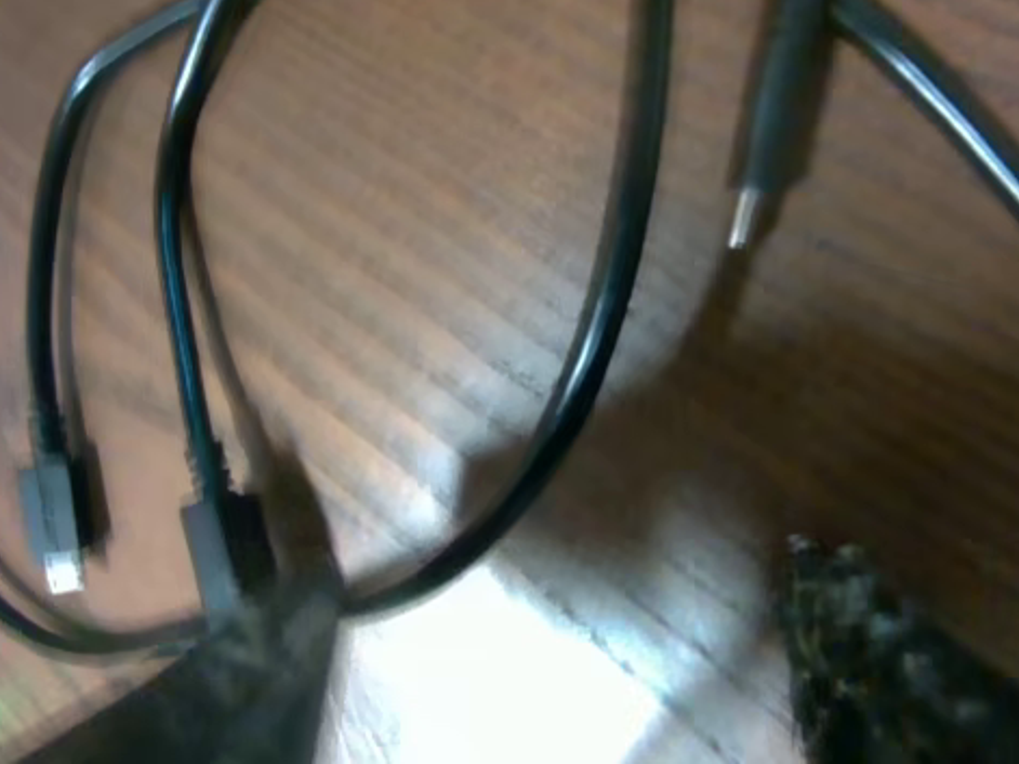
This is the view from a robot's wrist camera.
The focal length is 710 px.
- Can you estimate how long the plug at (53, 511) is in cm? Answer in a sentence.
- The actual length of the plug at (53, 511) is close to 3.0 cm.
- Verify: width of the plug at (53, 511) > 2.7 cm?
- no
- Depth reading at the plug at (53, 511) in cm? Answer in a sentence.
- The camera is separated from the plug at (53, 511) by 14.6 cm.
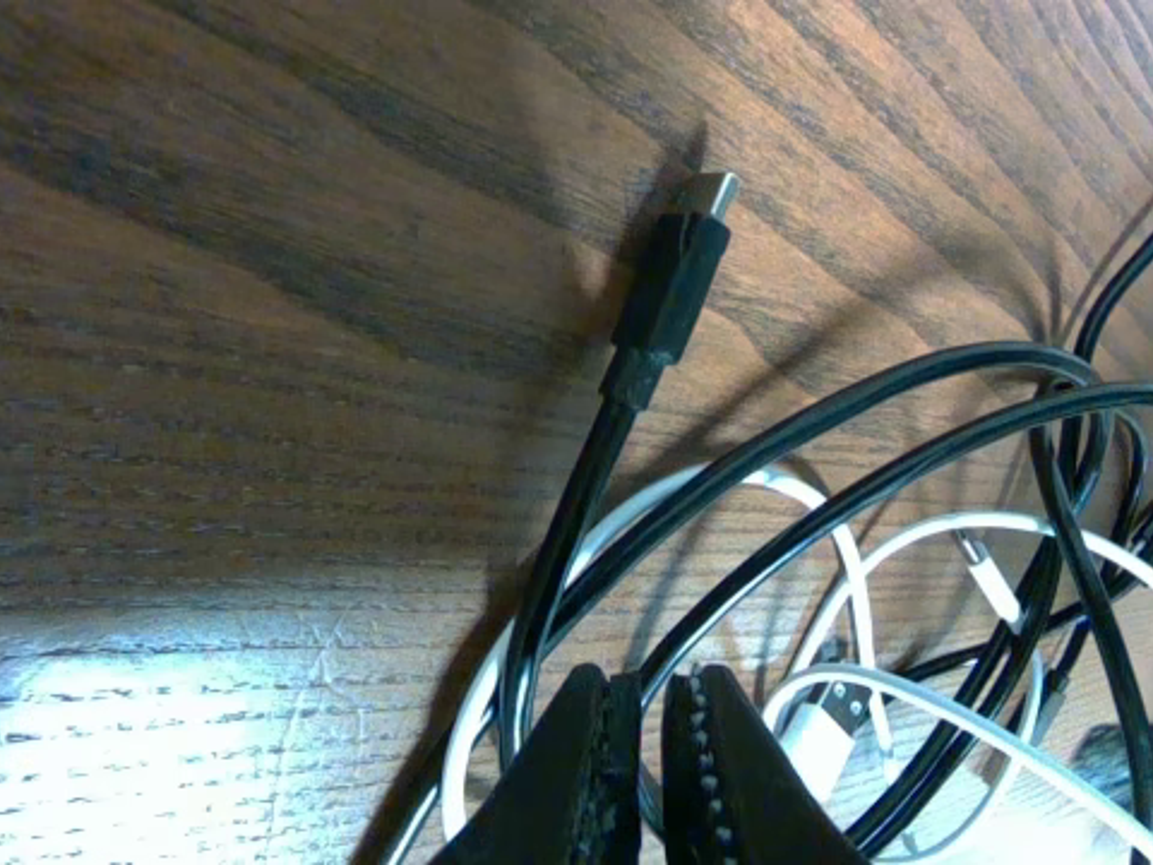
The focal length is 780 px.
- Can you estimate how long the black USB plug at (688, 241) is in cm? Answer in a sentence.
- The actual length of the black USB plug at (688, 241) is close to 3.2 cm.
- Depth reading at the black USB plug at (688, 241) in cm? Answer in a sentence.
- The camera is separated from the black USB plug at (688, 241) by 10.0 cm.
